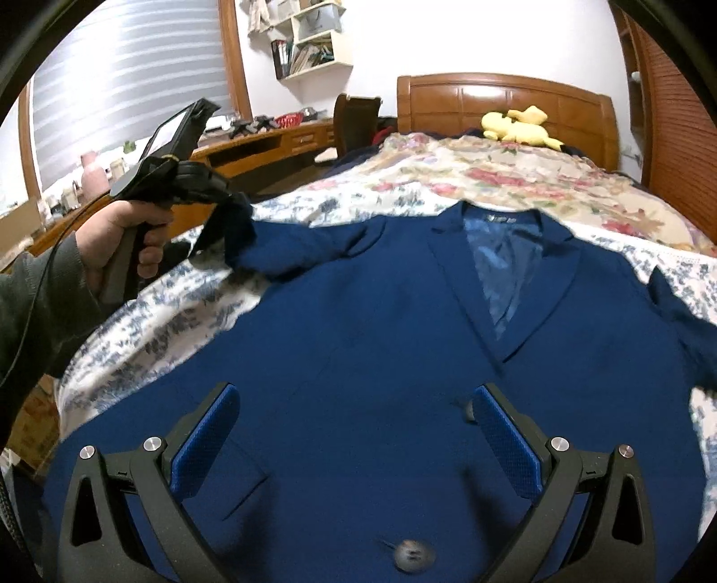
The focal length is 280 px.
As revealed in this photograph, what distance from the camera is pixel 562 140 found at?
3.676 feet

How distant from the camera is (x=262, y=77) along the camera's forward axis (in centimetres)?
142.3

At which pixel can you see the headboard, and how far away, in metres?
[506,105], 1.203 metres

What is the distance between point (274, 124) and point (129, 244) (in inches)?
69.36

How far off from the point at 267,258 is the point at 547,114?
5.861 ft

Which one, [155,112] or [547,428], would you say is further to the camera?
[155,112]

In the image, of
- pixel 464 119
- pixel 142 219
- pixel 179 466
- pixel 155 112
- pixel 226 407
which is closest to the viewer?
pixel 179 466

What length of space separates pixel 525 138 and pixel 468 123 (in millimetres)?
376

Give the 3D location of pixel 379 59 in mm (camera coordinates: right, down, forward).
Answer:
(151, -1564, 1367)

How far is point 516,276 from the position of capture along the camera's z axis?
0.24 metres

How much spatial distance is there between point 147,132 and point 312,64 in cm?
116.1

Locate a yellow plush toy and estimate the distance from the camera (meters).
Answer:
(520, 125), 1.150 meters

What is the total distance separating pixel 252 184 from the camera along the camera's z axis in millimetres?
1287

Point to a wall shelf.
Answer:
(309, 49)

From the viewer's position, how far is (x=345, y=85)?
1558mm

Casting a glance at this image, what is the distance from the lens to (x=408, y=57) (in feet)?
4.24

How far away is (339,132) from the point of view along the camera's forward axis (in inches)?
44.11

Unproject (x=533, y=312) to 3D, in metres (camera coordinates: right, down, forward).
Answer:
(0.143, 0.013, 0.196)

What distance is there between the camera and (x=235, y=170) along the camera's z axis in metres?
1.17

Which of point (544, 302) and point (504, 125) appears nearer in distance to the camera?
point (544, 302)
